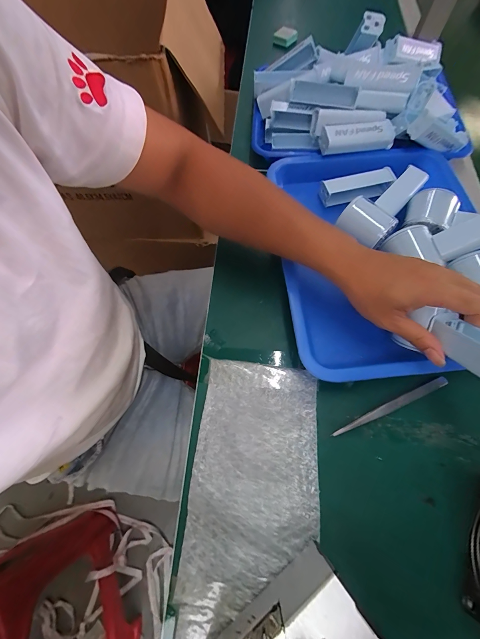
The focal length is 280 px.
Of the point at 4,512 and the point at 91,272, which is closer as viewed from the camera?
the point at 91,272

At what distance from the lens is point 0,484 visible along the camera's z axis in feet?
0.721

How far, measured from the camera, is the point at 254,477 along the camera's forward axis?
0.280 meters

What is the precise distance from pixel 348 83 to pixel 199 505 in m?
0.573

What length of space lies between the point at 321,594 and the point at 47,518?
104.1cm

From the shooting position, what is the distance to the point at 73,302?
0.281 meters

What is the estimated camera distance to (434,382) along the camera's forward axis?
0.308 metres

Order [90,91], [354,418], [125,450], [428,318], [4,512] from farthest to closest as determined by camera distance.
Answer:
1. [4,512]
2. [125,450]
3. [354,418]
4. [428,318]
5. [90,91]

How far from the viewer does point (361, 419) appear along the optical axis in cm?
29.8

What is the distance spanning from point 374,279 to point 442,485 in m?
0.211

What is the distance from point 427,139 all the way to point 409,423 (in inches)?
15.21

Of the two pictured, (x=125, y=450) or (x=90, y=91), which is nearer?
(x=90, y=91)

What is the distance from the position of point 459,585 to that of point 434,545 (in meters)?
0.030

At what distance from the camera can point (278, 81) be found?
0.478 metres

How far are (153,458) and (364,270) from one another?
39.3 cm

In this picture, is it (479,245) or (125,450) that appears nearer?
(479,245)

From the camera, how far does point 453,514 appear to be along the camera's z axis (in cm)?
26.3

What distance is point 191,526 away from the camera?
265 millimetres

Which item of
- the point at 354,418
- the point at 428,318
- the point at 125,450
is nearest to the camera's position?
the point at 428,318

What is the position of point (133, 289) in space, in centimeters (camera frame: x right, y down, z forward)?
(-19.7, -5.5, 52.1)

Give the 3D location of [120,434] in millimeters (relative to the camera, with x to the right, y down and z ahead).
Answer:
(-180, 172, 423)

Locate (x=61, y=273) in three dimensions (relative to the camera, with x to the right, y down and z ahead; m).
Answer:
(-0.163, -0.043, 0.258)

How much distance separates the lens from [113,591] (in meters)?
0.729
